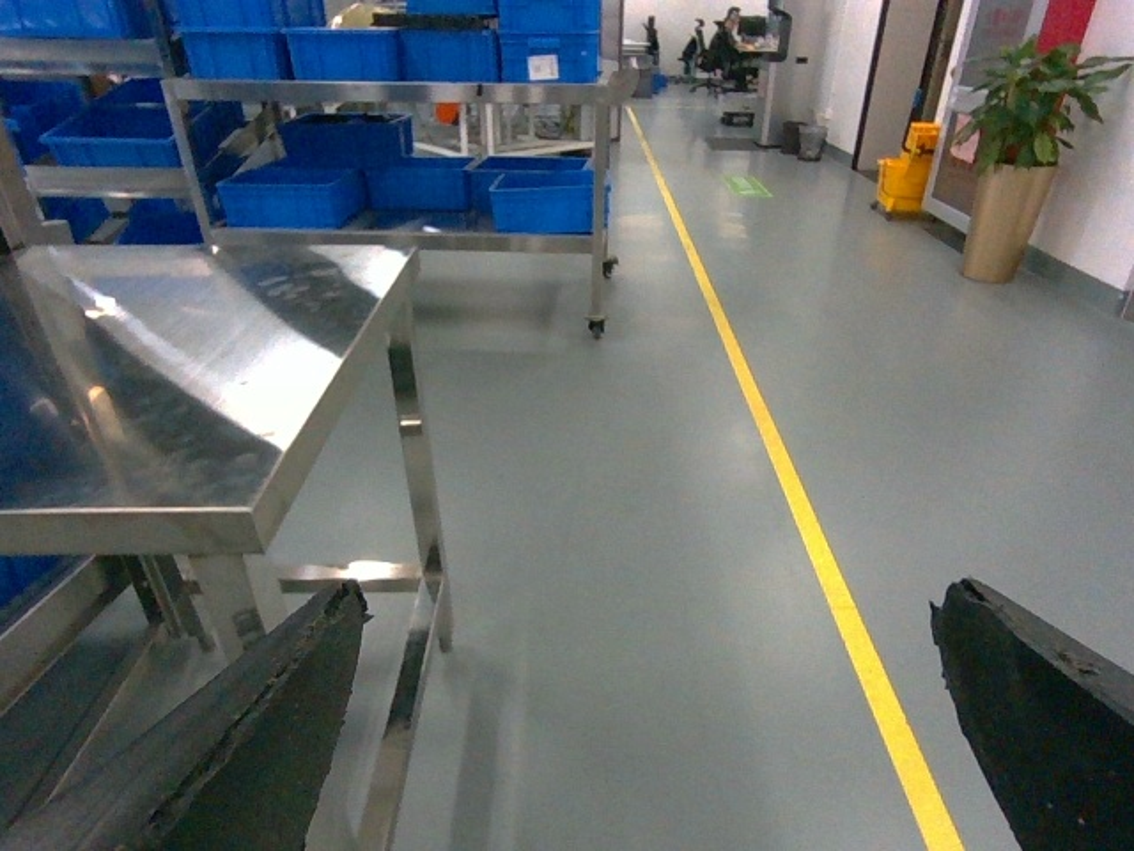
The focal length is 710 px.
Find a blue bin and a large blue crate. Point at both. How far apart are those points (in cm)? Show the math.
Blue bin: at (325, 54), depth ≈ 232.5 cm
Large blue crate: at (443, 66), depth ≈ 241.2 cm
Gap in the image plane ≈ 37.3 cm
Depth gap = 241.2 − 232.5 = 8.7 cm
Total distance = √(gap in the image plane² + depth gap²) = √(37.3² + 8.7²) = 38.3 cm
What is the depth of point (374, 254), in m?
0.968
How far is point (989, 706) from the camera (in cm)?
8.8
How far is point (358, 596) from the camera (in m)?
0.106
